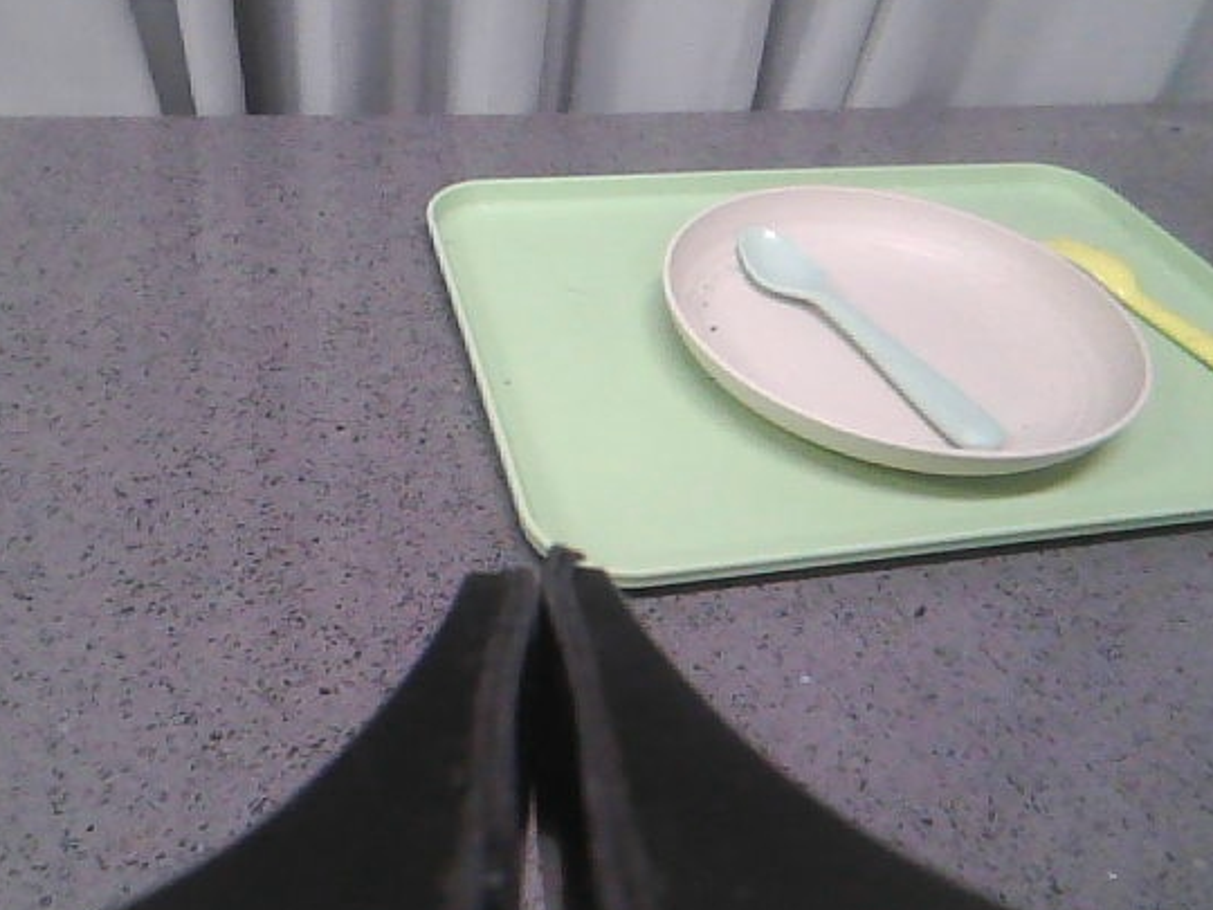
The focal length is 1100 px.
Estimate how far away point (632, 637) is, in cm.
10.1
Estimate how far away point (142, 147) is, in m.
0.573
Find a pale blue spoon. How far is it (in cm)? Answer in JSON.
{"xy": [773, 261], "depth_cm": 50.6}
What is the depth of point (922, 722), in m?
0.331
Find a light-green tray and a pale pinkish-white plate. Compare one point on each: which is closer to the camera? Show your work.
Light-green tray: at (639, 468), depth ~ 40.8 cm
Pale pinkish-white plate: at (1034, 340), depth ~ 48.1 cm
Depths: 40.8 < 48.1
Answer: light-green tray
